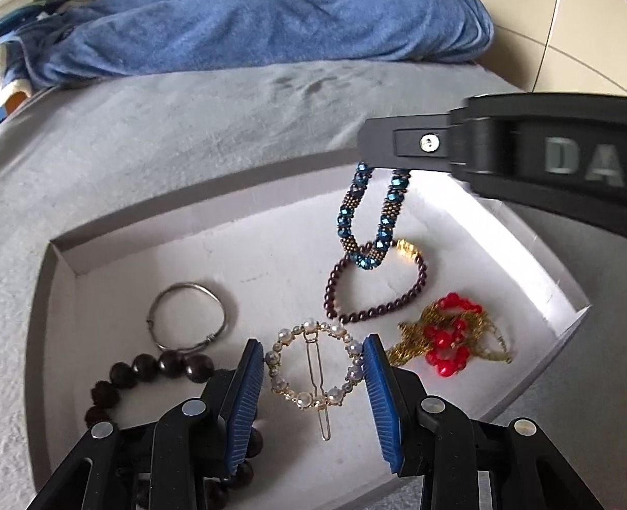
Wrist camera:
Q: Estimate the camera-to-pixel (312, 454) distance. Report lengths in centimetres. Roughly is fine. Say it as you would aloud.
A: Twelve centimetres.
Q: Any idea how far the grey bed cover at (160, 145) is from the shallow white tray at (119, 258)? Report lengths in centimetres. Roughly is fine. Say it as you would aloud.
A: Seventeen centimetres.
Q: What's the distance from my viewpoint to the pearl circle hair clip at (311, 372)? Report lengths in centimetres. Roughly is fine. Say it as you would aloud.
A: Fourteen centimetres.
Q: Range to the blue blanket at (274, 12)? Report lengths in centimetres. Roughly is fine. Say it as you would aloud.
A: Fifty-nine centimetres.
